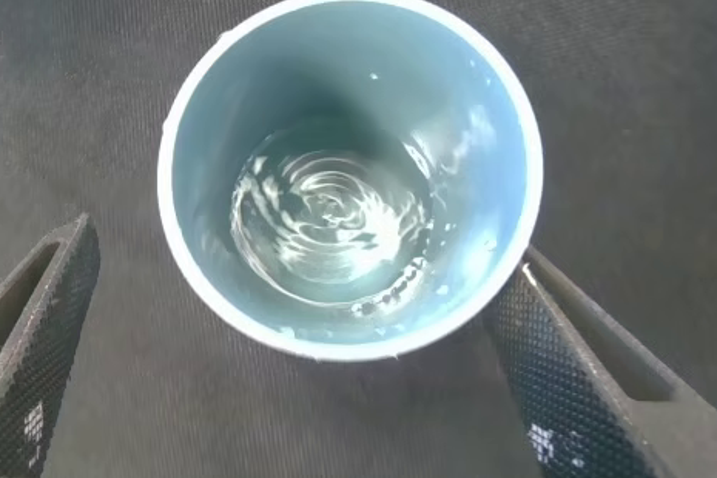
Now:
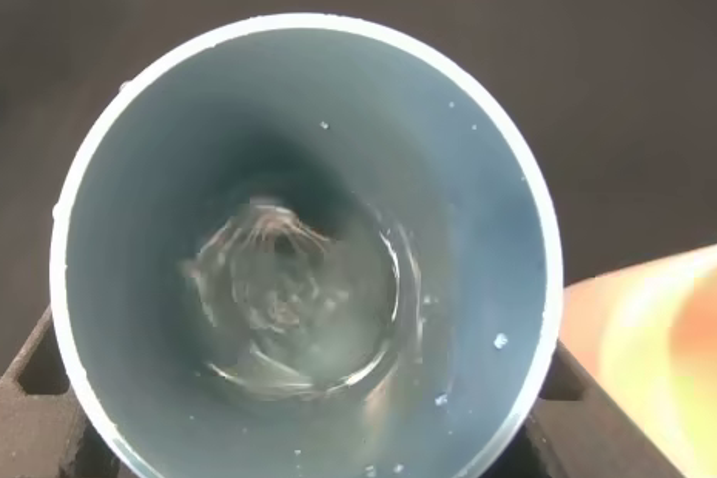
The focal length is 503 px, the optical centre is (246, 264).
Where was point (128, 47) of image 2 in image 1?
out of view
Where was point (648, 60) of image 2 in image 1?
out of view
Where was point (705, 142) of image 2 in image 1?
out of view
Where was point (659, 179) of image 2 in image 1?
out of view
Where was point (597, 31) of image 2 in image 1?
out of view
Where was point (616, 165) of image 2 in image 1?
out of view
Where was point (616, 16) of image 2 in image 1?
out of view
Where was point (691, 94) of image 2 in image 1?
out of view
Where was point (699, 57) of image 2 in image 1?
out of view
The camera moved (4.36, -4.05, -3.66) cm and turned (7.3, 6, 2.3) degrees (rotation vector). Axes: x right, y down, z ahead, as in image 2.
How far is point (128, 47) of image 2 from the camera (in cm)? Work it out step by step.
Same point in image 1: out of view, so can't triangulate
Estimated depth ≈ 26.1 cm
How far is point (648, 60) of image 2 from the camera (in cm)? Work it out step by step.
Same point in image 1: out of view, so can't triangulate
Estimated depth ≈ 26.3 cm
